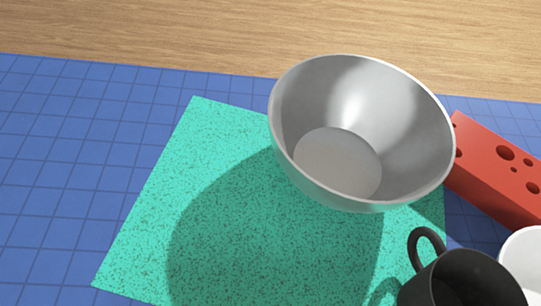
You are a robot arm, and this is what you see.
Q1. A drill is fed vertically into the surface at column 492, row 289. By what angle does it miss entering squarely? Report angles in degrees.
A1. 85

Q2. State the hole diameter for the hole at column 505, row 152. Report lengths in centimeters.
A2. 2.4

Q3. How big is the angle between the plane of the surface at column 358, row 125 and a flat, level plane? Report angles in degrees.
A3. 53

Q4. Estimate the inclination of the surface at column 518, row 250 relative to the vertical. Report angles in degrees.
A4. 42

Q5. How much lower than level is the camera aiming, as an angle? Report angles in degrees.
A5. 56

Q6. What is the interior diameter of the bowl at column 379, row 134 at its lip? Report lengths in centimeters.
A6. 19.0

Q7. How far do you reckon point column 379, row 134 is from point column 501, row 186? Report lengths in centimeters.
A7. 14.7

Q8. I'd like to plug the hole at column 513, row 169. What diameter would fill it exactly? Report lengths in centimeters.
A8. 0.8

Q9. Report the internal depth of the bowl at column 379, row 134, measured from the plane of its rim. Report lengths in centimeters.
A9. 9.1

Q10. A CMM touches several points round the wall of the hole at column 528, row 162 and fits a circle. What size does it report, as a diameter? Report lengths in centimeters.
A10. 1.2

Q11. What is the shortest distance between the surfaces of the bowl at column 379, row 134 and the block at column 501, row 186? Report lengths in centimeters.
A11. 1.7

